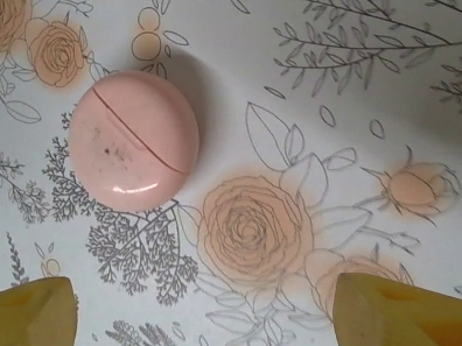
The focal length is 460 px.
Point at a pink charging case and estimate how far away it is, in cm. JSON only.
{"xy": [132, 126], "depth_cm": 15.1}
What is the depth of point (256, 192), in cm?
15.7
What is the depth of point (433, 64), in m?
0.13
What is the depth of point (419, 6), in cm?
13.5
